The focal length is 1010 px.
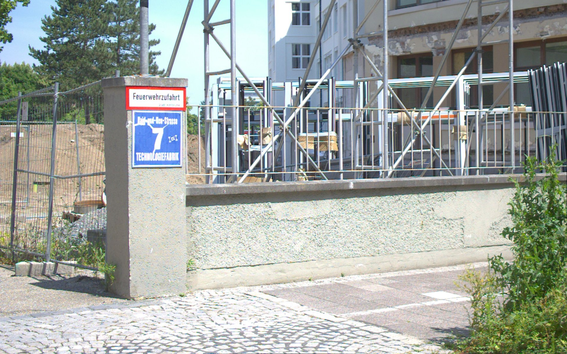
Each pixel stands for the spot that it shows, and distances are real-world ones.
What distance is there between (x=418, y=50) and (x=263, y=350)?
29.9m

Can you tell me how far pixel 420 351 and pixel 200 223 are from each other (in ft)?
9.28

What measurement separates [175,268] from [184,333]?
1461 mm

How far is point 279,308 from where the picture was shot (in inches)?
348

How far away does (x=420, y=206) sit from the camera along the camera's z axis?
10805 mm

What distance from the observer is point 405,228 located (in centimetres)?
1070

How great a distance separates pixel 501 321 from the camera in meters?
7.18

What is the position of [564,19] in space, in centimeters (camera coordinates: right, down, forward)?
(859, -465, 3071)

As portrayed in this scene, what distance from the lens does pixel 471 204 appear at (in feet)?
36.7

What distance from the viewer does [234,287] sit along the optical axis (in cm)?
955

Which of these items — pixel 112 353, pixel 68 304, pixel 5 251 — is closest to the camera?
pixel 112 353

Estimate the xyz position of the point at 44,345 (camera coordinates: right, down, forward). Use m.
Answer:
(-1.72, 1.25, 7.34)

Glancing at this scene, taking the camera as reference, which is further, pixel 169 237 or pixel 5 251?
pixel 5 251

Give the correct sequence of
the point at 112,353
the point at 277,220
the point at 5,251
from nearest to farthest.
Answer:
the point at 112,353, the point at 277,220, the point at 5,251

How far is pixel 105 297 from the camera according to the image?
30.1 feet

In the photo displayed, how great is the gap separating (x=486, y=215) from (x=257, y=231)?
9.87 feet

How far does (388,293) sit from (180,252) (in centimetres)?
201

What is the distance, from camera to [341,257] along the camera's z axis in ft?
33.5

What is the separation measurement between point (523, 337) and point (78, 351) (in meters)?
3.10

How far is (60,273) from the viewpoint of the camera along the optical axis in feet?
34.8

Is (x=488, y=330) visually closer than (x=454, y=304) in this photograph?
Yes

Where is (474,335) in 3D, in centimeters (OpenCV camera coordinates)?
(148, 124, 780)

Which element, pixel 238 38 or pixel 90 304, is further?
pixel 238 38
